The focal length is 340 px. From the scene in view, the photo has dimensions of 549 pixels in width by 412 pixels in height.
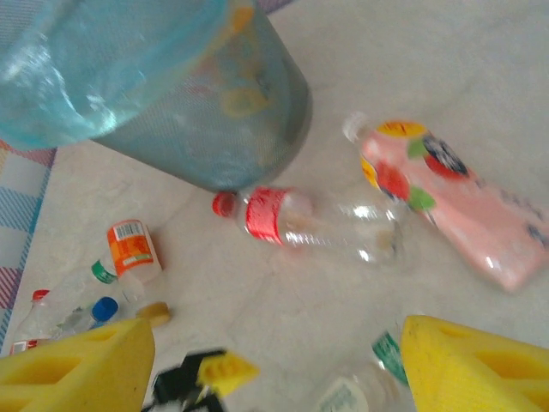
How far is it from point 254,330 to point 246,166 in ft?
0.615

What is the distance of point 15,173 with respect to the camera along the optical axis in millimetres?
789

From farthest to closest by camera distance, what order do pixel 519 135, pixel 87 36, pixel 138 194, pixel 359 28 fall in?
1. pixel 138 194
2. pixel 359 28
3. pixel 519 135
4. pixel 87 36

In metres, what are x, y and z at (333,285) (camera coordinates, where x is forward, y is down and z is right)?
(0.347, 0.081, 0.065)

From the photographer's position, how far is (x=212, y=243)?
45.3 cm

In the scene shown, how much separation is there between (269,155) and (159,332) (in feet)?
0.915

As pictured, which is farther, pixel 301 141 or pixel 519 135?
pixel 301 141

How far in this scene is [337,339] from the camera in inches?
12.89

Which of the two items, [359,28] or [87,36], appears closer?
[87,36]

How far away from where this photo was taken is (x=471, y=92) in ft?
1.098

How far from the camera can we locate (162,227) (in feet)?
1.698

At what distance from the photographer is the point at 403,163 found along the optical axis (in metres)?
0.282

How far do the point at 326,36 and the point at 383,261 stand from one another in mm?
320

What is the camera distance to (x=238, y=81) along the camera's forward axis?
0.312m

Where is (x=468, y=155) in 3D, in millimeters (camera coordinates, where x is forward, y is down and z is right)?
(317, -49, 188)

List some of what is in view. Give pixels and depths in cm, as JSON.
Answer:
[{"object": "pink bottle", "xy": [455, 197], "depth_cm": 25.8}, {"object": "red label", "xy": [266, 215], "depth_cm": 34.9}, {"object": "bin", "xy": [215, 129], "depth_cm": 33.0}, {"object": "orange-labelled bottle", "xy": [133, 249], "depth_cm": 45.6}]

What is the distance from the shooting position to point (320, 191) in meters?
0.391

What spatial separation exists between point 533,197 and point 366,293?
164 mm
